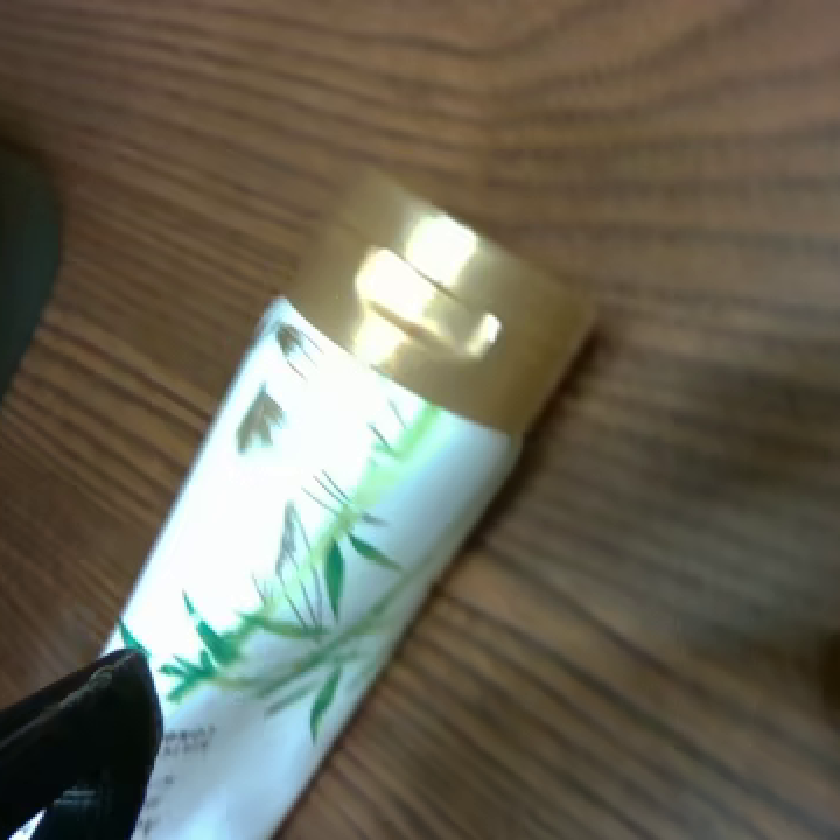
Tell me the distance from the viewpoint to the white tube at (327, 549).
11.9 centimeters
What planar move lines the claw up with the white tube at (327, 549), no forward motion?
Left 3.0 centimeters / up 0.2 centimeters
